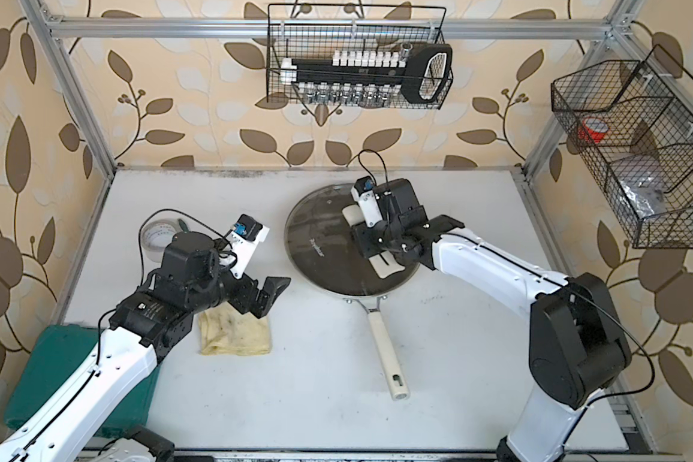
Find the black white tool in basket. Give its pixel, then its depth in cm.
(351, 75), 84.7 cm
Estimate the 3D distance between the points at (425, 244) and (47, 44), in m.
0.88
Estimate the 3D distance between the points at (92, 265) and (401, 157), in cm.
85.4
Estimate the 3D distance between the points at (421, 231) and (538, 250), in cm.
56.9
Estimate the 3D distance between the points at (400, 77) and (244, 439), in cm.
74.8
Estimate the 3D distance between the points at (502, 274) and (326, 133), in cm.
70.3
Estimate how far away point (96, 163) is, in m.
1.21
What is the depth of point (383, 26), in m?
0.92
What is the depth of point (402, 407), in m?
0.83
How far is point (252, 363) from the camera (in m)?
0.90
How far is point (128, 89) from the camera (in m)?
1.07
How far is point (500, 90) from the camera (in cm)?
107.1
